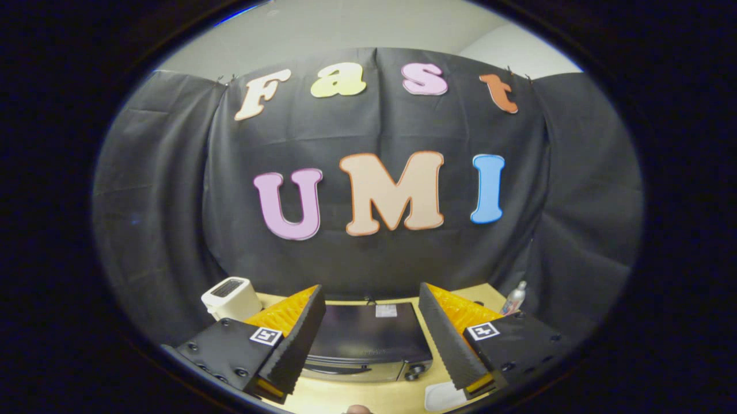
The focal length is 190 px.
The white pop-up toaster at (232,298) has a depth from the camera of 16.1 inches.
Between the surface at (482,181) and the white pop-up toaster at (232,298), the distance is 39.1 inches.
The picture puts the small bottle at (514,299) at a depth of 15.6 inches.
The surface at (527,265) appears at a camera distance of 27.9 inches.
